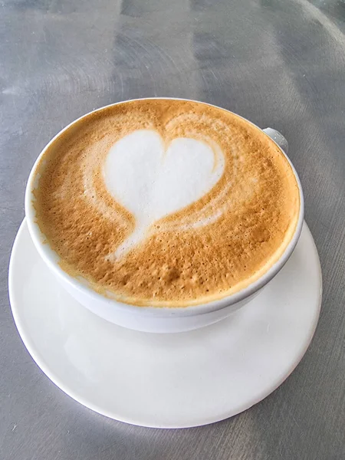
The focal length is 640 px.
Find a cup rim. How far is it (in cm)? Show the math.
Position in the image: (153, 310)
Endpoints: (27, 221), (284, 262)
Apparent size = sqrt((284 - 27)^2 + (262 - 221)^2) = 260 px
True size: about 10.8 cm
Distance = focal length * true size / apparent size = 640 * 10.8 / 260 = 26.6 cm
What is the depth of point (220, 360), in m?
0.288
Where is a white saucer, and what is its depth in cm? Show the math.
Position in the image: (168, 359)
Endpoints: (25, 345), (306, 347)
Apparent size = sqrt((306 - 25)^2 + (347 - 345)^2) = 281 px
True size: about 12.8 cm
Distance = focal length * true size / apparent size = 640 * 12.8 / 281 = 29.2 cm
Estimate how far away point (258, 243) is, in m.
0.279
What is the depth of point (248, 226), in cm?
28.4
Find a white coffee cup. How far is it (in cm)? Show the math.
Position in the image: (152, 313)
Endpoints: (44, 261), (264, 284)
Apparent size = sqrt((264 - 44)^2 + (284 - 261)^2) = 221 px
True size: about 9.2 cm
Distance = focal length * true size / apparent size = 640 * 9.2 / 221 = 26.6 cm
